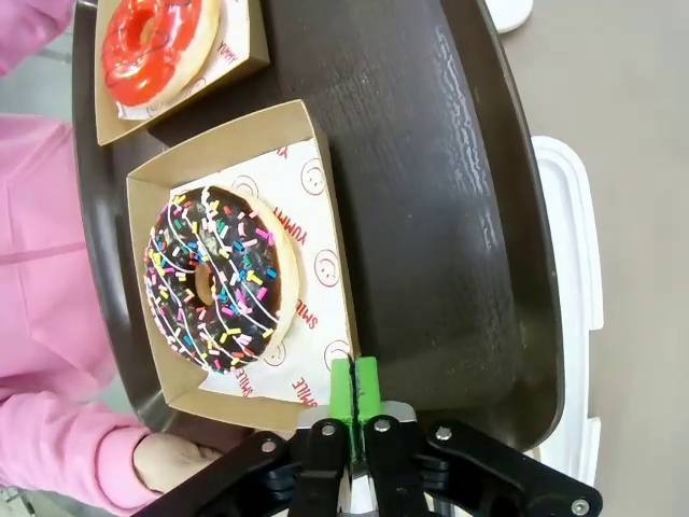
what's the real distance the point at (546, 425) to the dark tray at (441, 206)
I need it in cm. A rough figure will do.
roughly 11 centimetres
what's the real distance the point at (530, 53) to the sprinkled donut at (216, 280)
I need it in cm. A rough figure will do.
roughly 34 centimetres
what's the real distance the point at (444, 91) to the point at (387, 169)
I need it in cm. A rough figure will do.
roughly 4 centimetres
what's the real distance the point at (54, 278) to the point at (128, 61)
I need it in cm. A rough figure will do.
roughly 29 centimetres
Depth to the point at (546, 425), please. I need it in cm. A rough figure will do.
roughly 15 centimetres
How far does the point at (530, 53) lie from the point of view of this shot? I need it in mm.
roughly 307 millimetres
